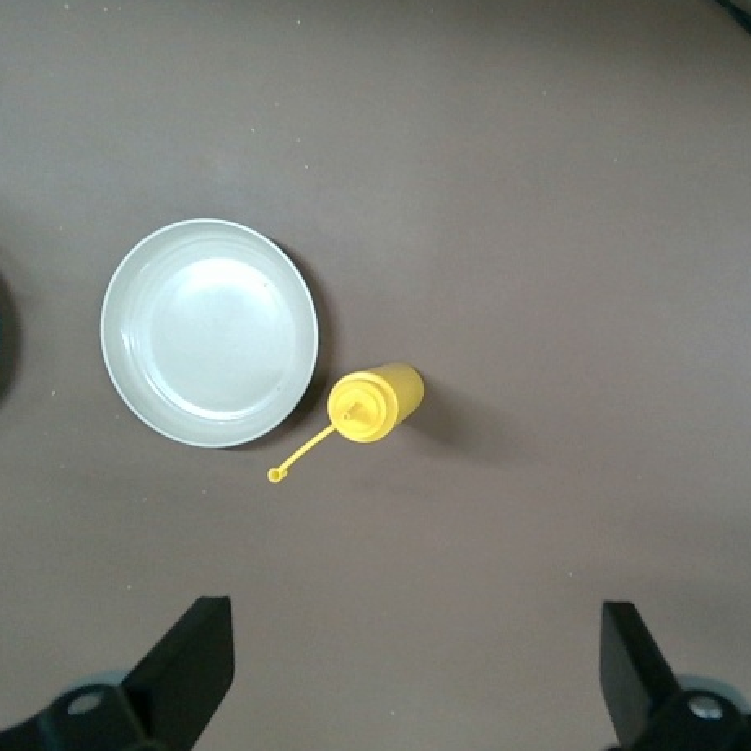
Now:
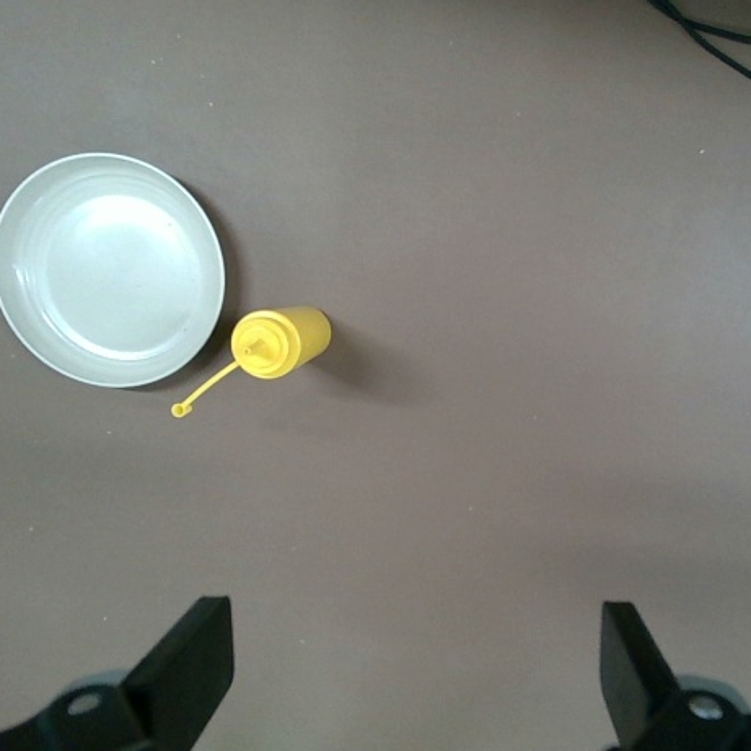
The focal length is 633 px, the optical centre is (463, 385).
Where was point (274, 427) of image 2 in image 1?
[366, 487]
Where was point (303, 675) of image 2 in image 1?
[394, 749]
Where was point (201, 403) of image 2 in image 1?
[296, 467]
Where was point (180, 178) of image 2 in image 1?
[275, 239]
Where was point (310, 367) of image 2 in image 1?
[403, 426]
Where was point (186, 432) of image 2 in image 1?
[280, 494]
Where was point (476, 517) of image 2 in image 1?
[577, 584]
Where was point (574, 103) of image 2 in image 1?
[675, 146]
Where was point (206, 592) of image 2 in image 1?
[296, 657]
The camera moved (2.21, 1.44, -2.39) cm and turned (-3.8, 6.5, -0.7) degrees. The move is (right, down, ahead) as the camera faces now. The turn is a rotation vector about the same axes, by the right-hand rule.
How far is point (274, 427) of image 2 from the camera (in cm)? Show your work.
Same point in image 1: (366, 487)
Lens distortion: small
Without the rotation = (366, 487) rotated by (3.8, -6.5, 0.7) degrees = (291, 445)
Parallax in y = 445 − 427 = 18 px
Pixels from centre = 445 − 385 = 60 px
Depth = (focal length × move down − pixels from centre × move ahead) ÷ parallax = (633 × 1.44 − 60 × (-2.39)) ÷ 18 = (911.52 − (-143.4)) ÷ 18 = 1054.92 ÷ 18 = 58.6 cm
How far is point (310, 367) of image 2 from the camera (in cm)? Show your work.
Same point in image 1: (403, 426)
Lens distortion: small
Without the rotation = (403, 426) rotated by (3.8, -6.5, 0.7) degrees = (329, 383)
Parallax in x = 329 − 310 = 19 px
Pixels from centre = 329 − 463 = -134 px
Depth = (focal length × move right − pixels from centre × move ahead) ÷ parallax = (633 × 2.21 − (-134) × (-2.39)) ÷ 19 = (1398.93 − 320.26) ÷ 19 = 1078.67 ÷ 19 = 56.8 cm
